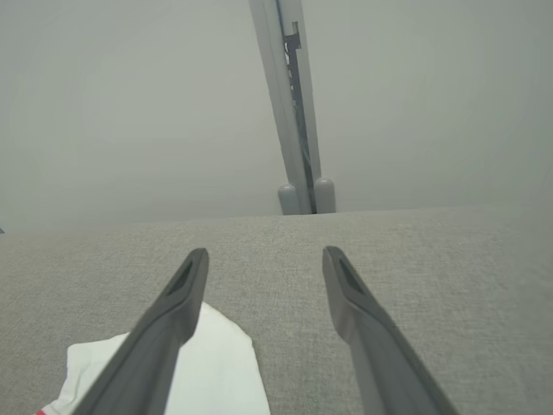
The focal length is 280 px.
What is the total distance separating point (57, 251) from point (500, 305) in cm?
43.2

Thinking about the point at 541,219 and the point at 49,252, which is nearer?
the point at 541,219

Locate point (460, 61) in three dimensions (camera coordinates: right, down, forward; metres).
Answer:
(0.260, -0.206, 0.420)

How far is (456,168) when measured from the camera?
0.507 m

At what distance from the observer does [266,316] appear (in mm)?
188

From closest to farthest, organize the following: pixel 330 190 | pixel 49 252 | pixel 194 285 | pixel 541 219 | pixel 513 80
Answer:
pixel 194 285 → pixel 541 219 → pixel 49 252 → pixel 513 80 → pixel 330 190

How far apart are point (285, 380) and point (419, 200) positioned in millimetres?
496

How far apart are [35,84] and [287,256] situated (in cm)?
63.4

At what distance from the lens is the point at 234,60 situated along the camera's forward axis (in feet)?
1.519

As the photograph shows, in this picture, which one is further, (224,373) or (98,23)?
(98,23)

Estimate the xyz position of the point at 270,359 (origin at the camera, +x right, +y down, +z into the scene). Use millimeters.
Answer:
(-4, 91, 162)

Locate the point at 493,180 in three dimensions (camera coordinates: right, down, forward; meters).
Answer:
(0.377, -0.047, 0.507)

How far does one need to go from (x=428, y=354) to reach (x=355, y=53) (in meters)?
0.422

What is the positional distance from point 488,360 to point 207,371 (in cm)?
15.2

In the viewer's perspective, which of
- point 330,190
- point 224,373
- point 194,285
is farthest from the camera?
point 330,190

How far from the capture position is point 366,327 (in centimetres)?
7.2

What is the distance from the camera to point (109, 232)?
0.346 m

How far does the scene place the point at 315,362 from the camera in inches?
6.17

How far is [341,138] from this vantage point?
1.686 ft

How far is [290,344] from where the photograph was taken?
16.8cm

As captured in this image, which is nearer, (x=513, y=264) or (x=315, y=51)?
(x=513, y=264)

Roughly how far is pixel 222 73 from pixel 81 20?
249mm

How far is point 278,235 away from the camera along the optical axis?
0.268m
